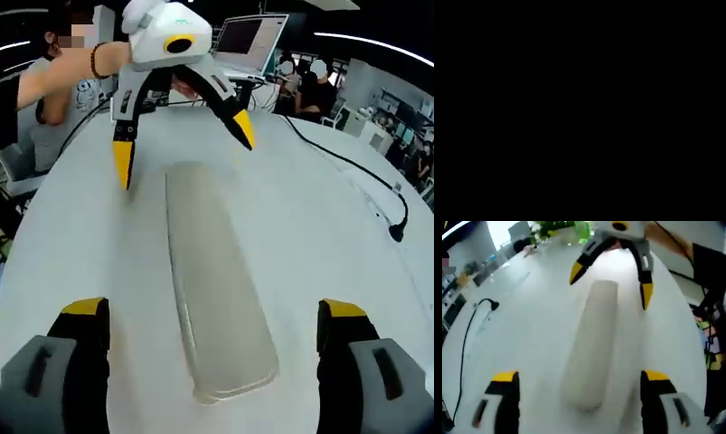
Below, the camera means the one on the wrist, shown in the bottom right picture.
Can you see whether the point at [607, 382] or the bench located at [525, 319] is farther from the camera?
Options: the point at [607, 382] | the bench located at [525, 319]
the bench located at [525, 319]

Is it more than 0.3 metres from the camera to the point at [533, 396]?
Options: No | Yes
No

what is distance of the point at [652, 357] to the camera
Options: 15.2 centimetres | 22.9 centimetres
15.2 centimetres

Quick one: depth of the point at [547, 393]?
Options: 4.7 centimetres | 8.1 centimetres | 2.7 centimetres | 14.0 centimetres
14.0 centimetres

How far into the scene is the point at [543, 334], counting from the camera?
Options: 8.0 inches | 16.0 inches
8.0 inches

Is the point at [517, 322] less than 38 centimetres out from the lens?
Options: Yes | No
Yes

